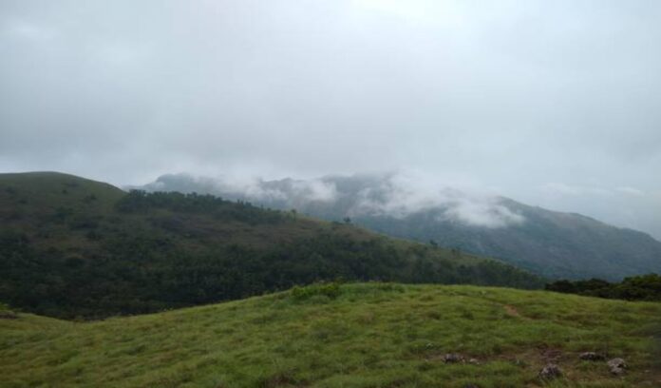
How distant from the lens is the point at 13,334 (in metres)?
21.8

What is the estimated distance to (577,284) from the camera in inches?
1193

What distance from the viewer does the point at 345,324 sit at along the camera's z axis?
639 inches

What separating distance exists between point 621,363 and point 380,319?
25.5 ft

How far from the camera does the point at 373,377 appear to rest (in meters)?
11.4

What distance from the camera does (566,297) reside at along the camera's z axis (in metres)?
20.1

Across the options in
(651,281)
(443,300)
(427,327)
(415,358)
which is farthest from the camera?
(651,281)

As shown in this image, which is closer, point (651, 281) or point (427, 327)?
point (427, 327)

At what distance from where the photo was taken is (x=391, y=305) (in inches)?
739

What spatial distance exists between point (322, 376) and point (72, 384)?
7.80 m

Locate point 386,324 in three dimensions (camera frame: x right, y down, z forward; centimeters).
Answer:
(193, 453, 1602)

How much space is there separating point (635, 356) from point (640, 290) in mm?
15634

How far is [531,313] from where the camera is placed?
16.8 meters

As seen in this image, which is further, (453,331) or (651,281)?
(651,281)

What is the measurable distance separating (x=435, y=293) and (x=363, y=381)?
35.3 feet

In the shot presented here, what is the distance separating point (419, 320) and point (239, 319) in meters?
7.42

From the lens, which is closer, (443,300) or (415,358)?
(415,358)

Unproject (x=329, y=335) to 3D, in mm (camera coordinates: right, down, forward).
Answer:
(-47, 4693, 15352)

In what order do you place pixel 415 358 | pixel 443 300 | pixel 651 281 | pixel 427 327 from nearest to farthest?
pixel 415 358, pixel 427 327, pixel 443 300, pixel 651 281

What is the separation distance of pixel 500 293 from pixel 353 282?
24.9 feet

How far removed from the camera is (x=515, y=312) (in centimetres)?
1705

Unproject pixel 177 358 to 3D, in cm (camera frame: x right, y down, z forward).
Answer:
(-502, 536, 1509)

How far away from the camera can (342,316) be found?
57.5ft
